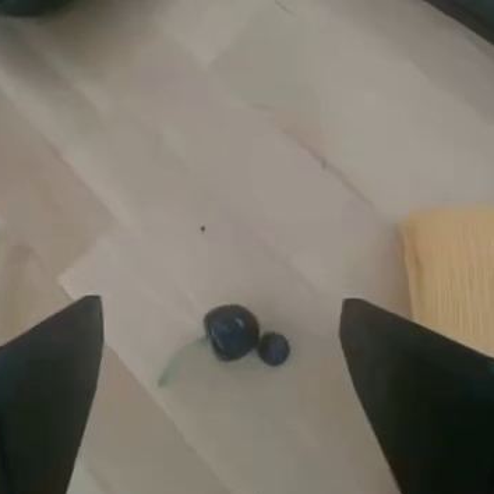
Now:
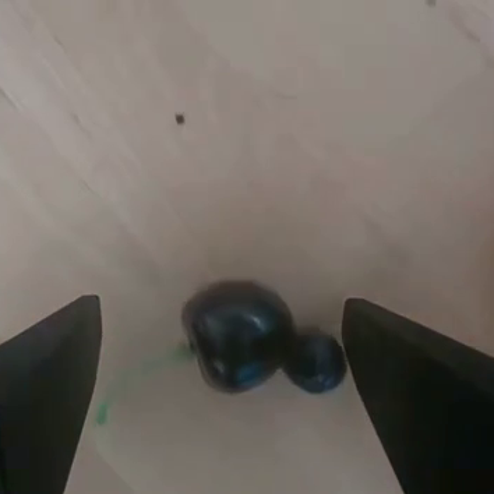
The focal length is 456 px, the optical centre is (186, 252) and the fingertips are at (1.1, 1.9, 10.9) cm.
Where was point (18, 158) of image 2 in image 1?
[121, 250]
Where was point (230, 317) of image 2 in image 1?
[225, 319]
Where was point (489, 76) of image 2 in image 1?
[355, 201]
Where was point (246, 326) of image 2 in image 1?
[233, 323]
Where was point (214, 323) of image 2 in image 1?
[217, 322]
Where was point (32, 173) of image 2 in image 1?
[128, 257]
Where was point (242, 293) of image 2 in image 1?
[231, 308]
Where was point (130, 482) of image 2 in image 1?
[176, 420]
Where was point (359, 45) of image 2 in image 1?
[288, 189]
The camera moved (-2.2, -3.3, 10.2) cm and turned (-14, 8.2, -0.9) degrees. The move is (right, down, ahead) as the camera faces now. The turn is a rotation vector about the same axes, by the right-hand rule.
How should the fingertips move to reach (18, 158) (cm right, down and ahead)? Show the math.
In image 1: (121, 250)
Lens distortion: small
Without the rotation = (121, 250) rotated by (14, -8.2, 0.9) degrees = (50, 132)
Parallax in x = 50 - 18 = 32 px
Pixels from centre = 50 - 186 = -136 px
Depth = (focal length × move right - pixels from centre × move ahead) / parallax = (456 × (-2.2) - (-136) × 10.2) / 32 = (-1003.2 - (-1387.2)) / 32 = 384 / 32 = 12.0 cm
Right of the camera = (x - centre x) × depth / focal length = (18 - 186) × 12.0 / 456 = -4.4 cm
Down from the camera = (y - centre y) × depth / focal length = (158 - 252) × 12.0 / 456 = -2.5 cm
Offset = (right, down, depth) - fingertips = (-4.4, -2.5, 12.0) - (1.1, 1.9, 10.9) = (-5.5, -4.4, 1.1) cm
Is that point where the fingertips would close? no
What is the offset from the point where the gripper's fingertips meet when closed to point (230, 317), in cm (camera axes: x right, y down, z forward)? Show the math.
In image 1: (225, 319)
Lens distortion: small
Without the rotation = (225, 319) rotated by (14, -8.2, 0.9) degrees = (159, 207)
Parallax in y = 207 - 317 = -110 px
Pixels from centre = 207 - 252 = -45 px
Depth = (focal length × move down - pixels from centre × move ahead) / parallax = (456 × (-3.3) - (-45) × 10.2) / (-110) = (-1504.8 - (-459)) / (-110) = -1045.8 / (-110) = 9.5 cm
Right of the camera = (x - centre x) × depth / focal length = (230 - 186) × 9.5 / 456 = 0.9 cm
Down from the camera = (y - centre y) × depth / focal length = (317 - 252) × 9.5 / 456 = 1.4 cm
Offset = (right, down, depth) - fingertips = (0.9, 1.4, 9.5) - (1.1, 1.9, 10.9) = (-0.2, -0.5, -1.4) cm
Is that point where the fingertips would close? yes
